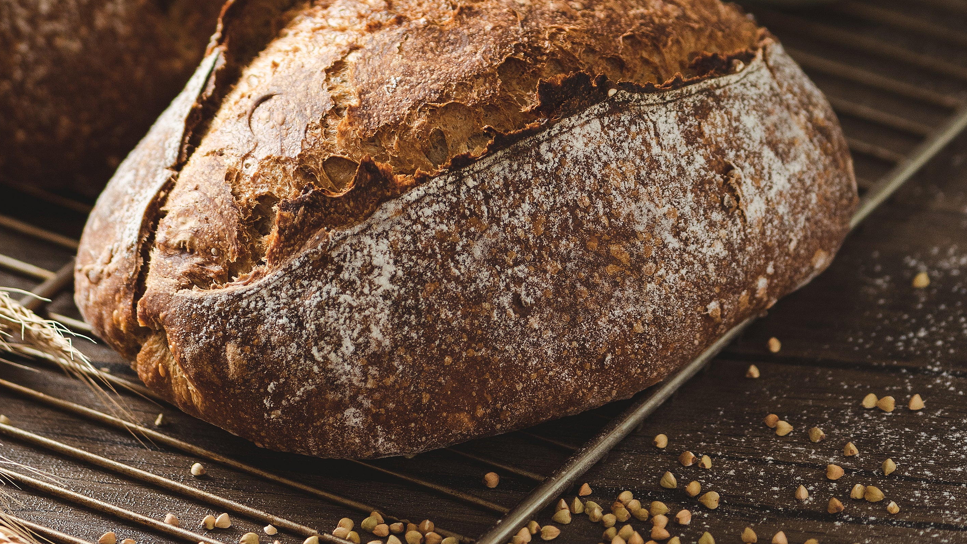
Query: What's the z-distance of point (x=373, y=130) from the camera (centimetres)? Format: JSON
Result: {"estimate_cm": 61.6}
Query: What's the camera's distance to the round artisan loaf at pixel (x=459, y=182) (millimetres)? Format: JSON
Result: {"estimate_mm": 608}
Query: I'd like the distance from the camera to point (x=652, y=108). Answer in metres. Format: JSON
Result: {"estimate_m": 0.625}
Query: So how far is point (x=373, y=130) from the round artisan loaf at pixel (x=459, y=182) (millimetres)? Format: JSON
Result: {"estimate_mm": 24}
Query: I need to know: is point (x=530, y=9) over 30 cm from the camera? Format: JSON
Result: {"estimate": true}
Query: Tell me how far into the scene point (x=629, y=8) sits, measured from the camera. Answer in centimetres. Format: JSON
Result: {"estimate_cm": 64.2}
